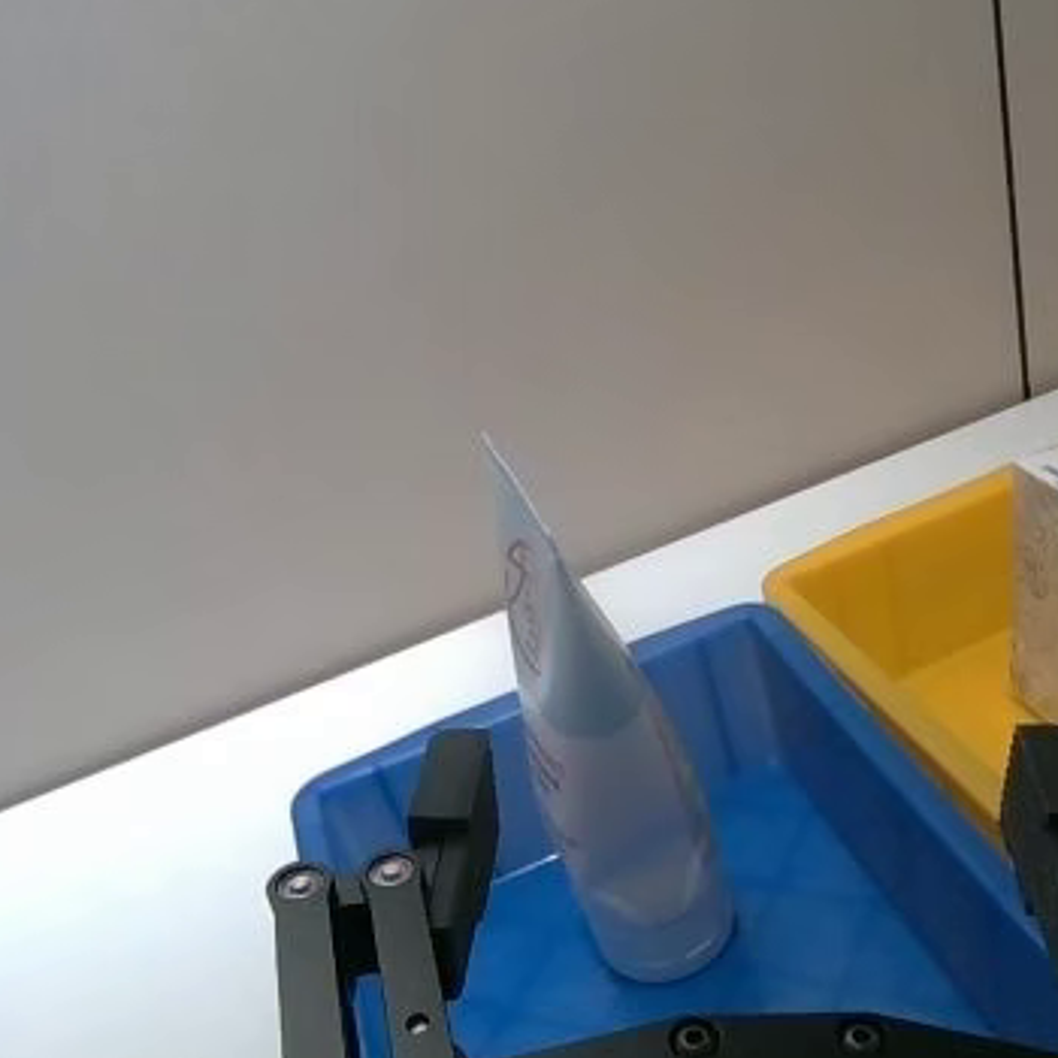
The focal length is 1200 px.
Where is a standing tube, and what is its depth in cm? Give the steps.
Location: (597, 778)
Opposite edges: (526, 735), (649, 683)
Size in pixels = sqrt((649 - 526)^2 + (735 - 683)^2) = 134 px
Real size ≈ 3.6 cm
Depth = focal length * real size / size in pixels = 1200 * 3.6 / 134 = 32.2 cm
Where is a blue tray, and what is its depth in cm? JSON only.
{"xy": [817, 772], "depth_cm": 40.8}
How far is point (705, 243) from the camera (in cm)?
54.0
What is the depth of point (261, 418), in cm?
49.0
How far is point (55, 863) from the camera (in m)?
0.48
